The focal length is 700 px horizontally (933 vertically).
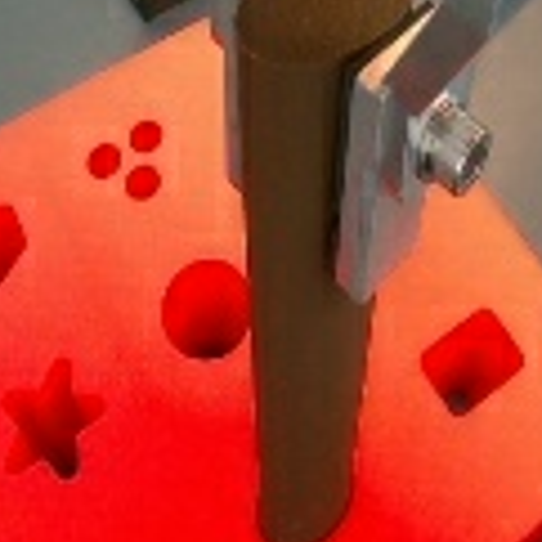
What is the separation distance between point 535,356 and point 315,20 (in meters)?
0.181

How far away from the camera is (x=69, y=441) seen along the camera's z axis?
27.4 cm

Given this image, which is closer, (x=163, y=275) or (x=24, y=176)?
(x=163, y=275)

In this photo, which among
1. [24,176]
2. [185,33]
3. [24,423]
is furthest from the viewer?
[185,33]

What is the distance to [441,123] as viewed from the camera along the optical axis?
0.356 feet

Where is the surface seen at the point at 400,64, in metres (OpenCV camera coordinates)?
(0.020, -0.024, 0.111)

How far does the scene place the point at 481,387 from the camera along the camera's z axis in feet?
0.948

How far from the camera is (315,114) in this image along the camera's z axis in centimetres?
11.9

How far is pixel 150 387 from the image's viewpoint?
0.843 feet

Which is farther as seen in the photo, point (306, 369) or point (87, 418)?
point (87, 418)

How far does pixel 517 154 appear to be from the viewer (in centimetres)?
37.6

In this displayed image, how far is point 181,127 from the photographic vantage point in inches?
12.38

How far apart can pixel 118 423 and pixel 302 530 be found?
0.075m

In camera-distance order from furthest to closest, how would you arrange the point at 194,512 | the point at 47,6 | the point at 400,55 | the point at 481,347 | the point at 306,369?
1. the point at 47,6
2. the point at 481,347
3. the point at 194,512
4. the point at 306,369
5. the point at 400,55

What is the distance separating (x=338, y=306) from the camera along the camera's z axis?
153 millimetres

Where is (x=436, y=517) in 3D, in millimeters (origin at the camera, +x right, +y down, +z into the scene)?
(57, 63, 235)

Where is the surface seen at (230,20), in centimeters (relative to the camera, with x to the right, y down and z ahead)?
(-0.7, -3.4, 12.9)

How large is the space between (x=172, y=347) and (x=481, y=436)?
0.116 meters

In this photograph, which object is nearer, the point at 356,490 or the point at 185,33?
the point at 356,490

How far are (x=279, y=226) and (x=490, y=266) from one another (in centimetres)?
16.6

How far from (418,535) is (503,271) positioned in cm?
9.3

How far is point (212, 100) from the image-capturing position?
32.2 centimetres
